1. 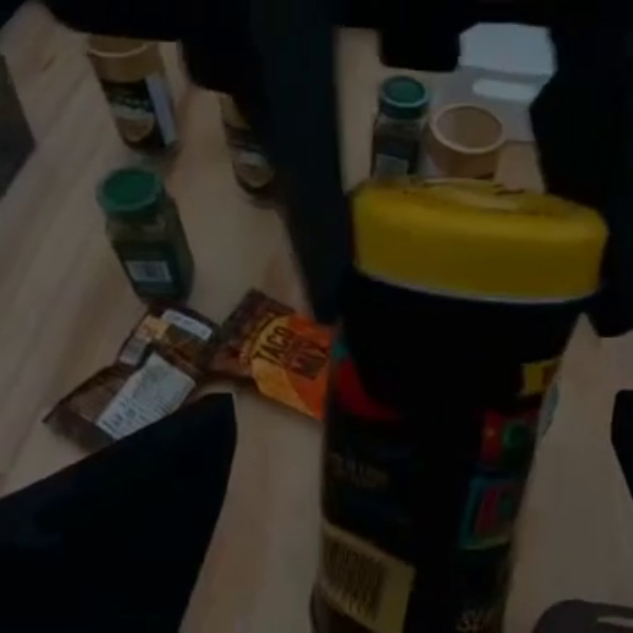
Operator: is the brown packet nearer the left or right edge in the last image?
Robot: left
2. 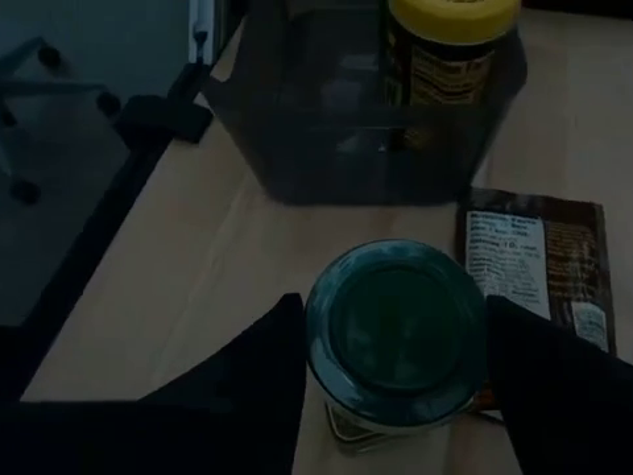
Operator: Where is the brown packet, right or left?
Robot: right
